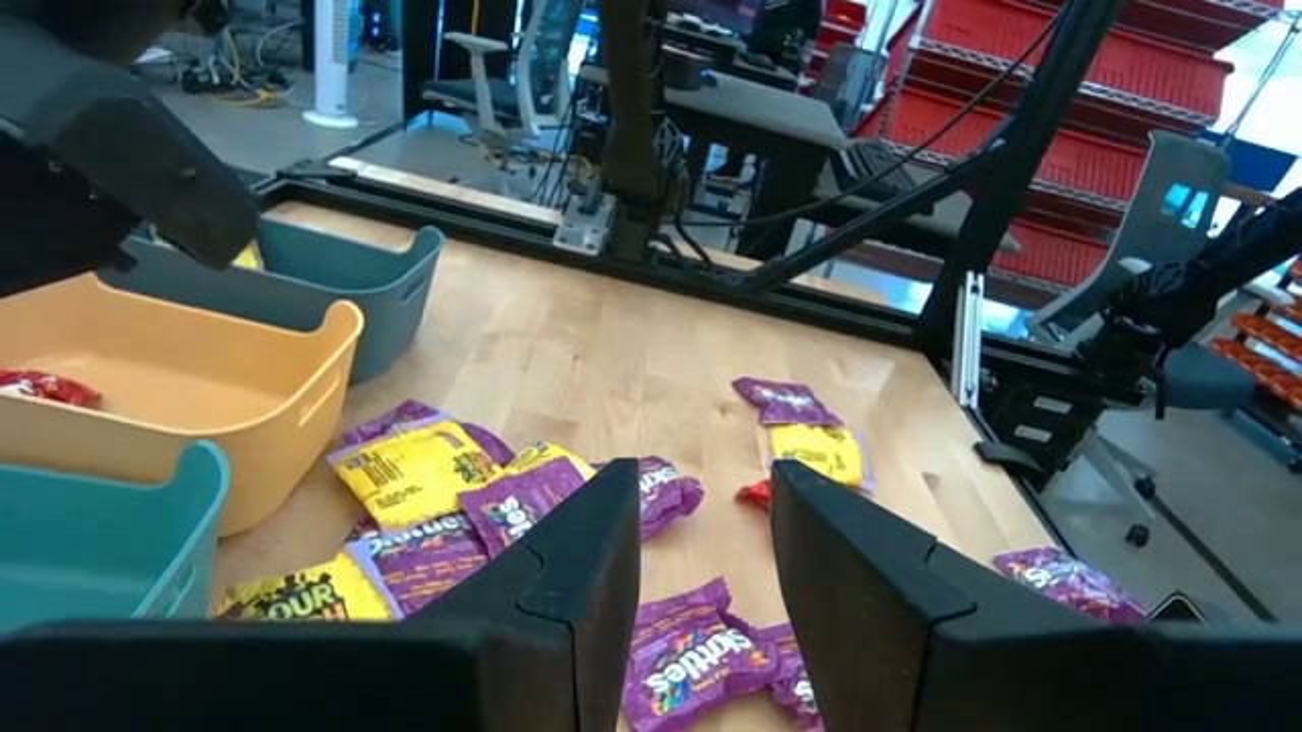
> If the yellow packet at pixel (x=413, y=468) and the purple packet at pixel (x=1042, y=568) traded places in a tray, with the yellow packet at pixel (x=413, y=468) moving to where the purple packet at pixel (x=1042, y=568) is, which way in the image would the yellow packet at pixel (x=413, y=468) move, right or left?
right
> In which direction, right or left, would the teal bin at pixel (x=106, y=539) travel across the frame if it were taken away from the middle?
left
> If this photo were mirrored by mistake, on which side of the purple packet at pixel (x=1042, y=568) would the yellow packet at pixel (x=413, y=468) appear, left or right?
right
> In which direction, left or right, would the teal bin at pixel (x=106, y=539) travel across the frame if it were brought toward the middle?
right
